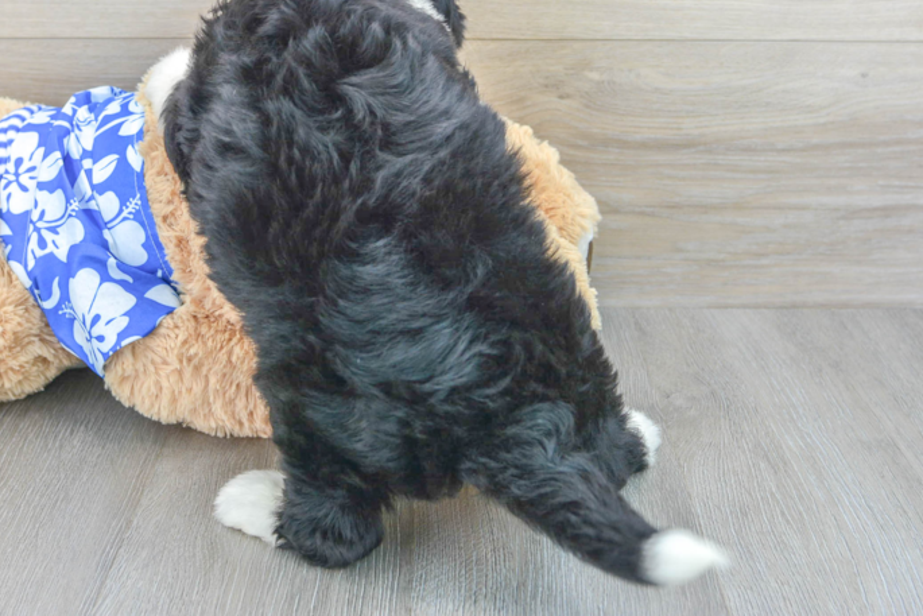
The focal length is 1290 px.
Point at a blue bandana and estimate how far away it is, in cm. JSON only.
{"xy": [84, 221], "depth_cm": 72.0}
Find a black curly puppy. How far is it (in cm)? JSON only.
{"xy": [394, 264], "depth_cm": 57.5}
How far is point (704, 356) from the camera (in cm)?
82.4
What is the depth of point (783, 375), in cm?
80.1
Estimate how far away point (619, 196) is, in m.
0.872
